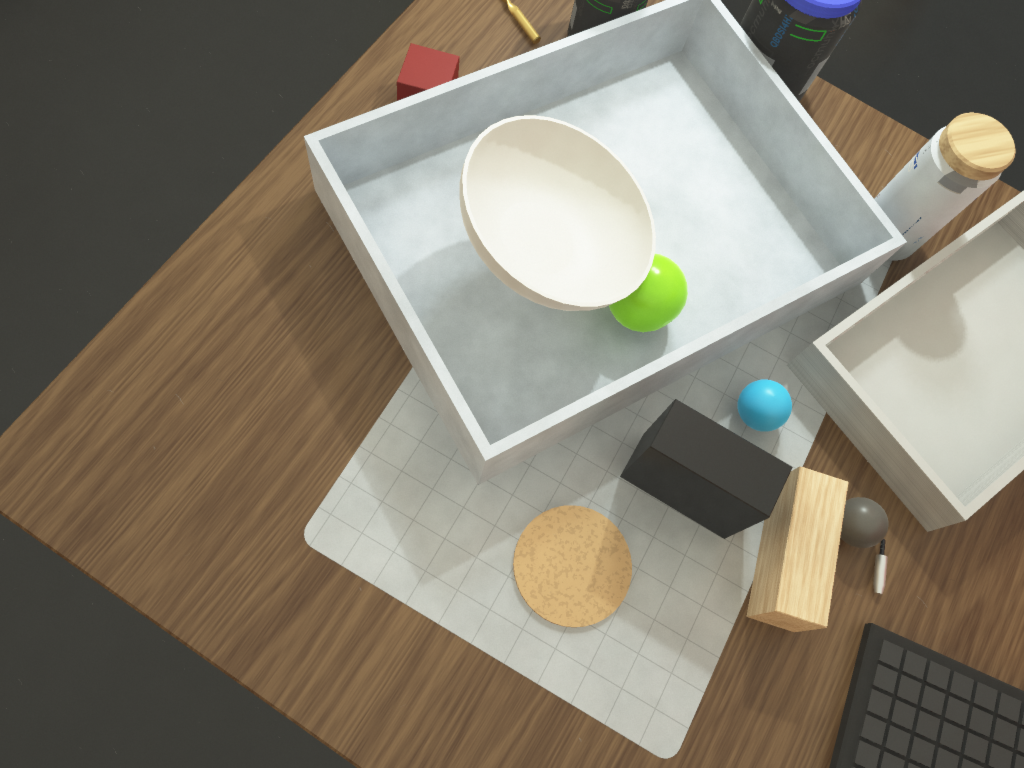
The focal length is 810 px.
Input: Now find how far the plug seen at (880, 570) is from the jar seen at (945, 177).
Output: 0.31 metres
Input: Distance, the box seen at (706, 471) to the ball seen at (863, 523)?
Output: 0.15 metres
Input: how far apart point (579, 403) and point (454, 149)
Output: 0.29 metres
Input: Is point (642, 119) in excess of 1 metre from the lens? Yes or no?
Output: No
Input: How far apart, point to point, are point (491, 349) and point (927, 419)?
Output: 0.38 metres
Input: I need the actual distance from point (477, 402) to point (642, 119), not the on-screen one.
Output: 0.33 metres
